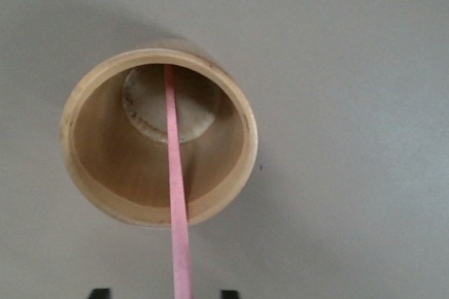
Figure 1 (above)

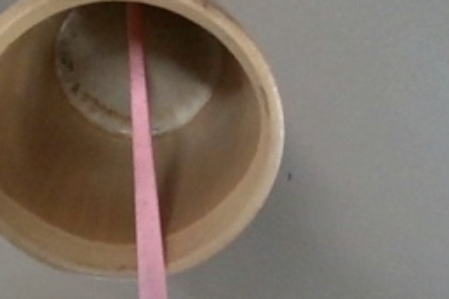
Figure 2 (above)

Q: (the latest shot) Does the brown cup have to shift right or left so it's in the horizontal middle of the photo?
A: right
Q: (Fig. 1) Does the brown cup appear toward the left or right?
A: left
